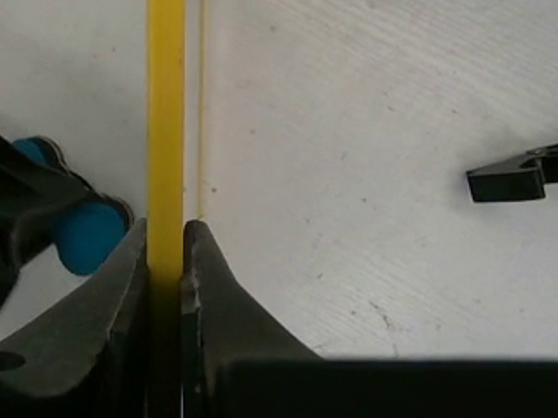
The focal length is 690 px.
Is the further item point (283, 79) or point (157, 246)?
point (283, 79)

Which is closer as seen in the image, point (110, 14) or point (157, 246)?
point (157, 246)

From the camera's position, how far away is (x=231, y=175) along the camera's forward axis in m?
0.34

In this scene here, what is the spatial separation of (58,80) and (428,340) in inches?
8.85

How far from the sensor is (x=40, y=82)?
1.089 ft

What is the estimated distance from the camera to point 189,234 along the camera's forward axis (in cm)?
13.2

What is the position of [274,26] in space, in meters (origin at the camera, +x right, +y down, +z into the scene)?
(-0.003, -0.087, 0.323)

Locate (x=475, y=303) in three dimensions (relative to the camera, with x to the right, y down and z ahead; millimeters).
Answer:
(94, 45, 346)

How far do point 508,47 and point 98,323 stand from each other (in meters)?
0.28

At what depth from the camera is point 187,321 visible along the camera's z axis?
0.301 feet

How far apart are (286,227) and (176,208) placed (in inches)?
9.20

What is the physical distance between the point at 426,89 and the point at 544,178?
65 millimetres

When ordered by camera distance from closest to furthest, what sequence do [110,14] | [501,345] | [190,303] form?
[190,303]
[110,14]
[501,345]

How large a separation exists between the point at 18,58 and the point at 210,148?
0.355 ft

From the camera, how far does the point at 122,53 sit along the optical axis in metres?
0.33

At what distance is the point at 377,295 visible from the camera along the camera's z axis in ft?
1.14

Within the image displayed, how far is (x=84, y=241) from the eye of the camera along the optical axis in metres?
0.32

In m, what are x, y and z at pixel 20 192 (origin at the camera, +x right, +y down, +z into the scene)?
(-0.111, -0.007, 0.281)

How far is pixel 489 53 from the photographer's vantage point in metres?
0.32

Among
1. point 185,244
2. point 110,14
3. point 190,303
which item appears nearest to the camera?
point 190,303

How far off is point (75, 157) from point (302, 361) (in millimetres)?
322

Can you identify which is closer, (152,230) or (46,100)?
(152,230)

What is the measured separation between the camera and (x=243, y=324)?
0.296 ft
